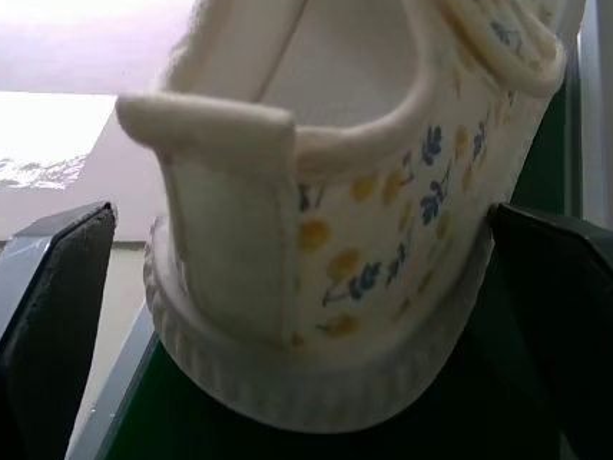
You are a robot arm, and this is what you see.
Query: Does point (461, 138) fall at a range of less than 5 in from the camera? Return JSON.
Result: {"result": true}
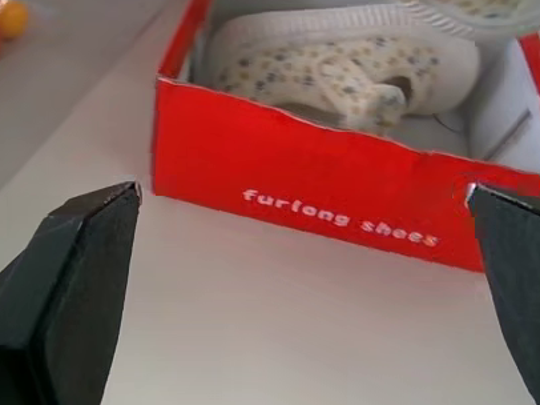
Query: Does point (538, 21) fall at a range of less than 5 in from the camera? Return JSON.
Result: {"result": false}
